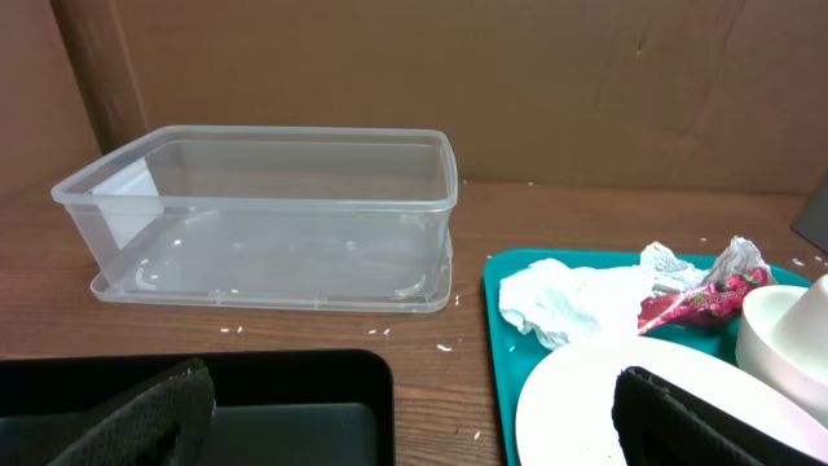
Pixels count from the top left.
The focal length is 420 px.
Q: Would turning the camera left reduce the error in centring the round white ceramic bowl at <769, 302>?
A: no
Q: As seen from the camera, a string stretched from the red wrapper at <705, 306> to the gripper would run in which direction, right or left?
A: left
